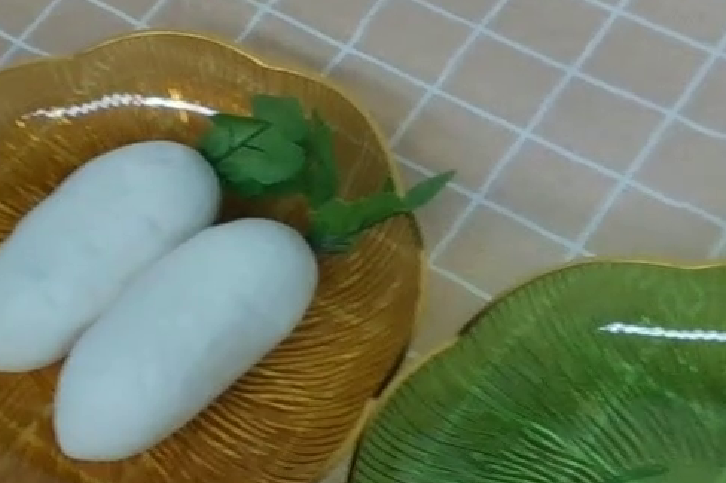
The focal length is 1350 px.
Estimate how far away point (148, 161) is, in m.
0.500
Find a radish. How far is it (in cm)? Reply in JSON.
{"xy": [134, 202], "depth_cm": 49.3}
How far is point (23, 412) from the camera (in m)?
0.493
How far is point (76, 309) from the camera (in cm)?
48.5
